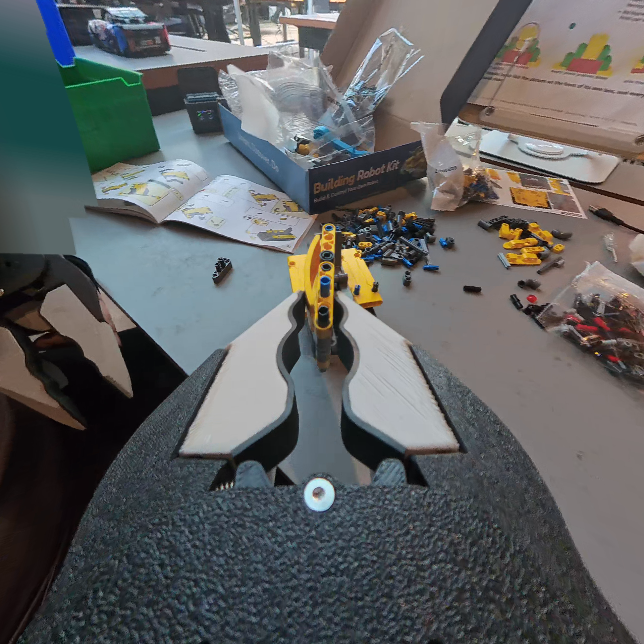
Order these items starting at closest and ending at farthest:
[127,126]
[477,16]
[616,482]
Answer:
[616,482]
[477,16]
[127,126]

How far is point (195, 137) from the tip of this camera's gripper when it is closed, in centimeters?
57.4

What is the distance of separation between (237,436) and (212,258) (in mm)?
277

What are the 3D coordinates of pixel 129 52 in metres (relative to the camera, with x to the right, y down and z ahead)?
(-0.464, -0.651, 0.653)

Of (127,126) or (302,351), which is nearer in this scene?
(302,351)

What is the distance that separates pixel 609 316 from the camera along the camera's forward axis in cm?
24.3

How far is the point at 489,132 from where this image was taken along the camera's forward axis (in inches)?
22.30

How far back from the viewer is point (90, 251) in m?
0.31

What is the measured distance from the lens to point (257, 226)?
340mm

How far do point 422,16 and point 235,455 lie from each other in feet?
2.15

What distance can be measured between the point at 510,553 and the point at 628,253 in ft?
1.47

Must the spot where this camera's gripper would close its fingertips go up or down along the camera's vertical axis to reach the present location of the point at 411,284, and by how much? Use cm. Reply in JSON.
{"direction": "up", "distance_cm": 2.5}

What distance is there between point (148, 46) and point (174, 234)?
27.95 inches

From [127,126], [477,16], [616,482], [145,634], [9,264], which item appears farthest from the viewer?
[127,126]

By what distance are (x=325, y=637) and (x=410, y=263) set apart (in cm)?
29.7

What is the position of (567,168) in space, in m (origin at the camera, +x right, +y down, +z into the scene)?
(0.419, -0.263, 0.462)

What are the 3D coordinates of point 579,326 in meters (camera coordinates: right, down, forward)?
(0.230, 0.004, 0.241)

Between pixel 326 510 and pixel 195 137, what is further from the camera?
pixel 195 137

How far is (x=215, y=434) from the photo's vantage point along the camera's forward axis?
2.62 inches

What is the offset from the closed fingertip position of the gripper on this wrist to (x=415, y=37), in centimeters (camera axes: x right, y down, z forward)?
(15.1, -44.4, 28.2)

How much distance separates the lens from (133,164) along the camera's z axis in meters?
0.46

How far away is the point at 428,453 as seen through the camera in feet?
0.21

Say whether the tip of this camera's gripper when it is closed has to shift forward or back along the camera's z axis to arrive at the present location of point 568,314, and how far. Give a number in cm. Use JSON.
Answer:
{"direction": "forward", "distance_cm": 9.9}

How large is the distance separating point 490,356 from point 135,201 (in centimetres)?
42.3

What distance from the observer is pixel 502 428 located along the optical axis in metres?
0.07

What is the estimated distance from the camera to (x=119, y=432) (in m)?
0.30

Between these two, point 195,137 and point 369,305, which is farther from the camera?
point 195,137
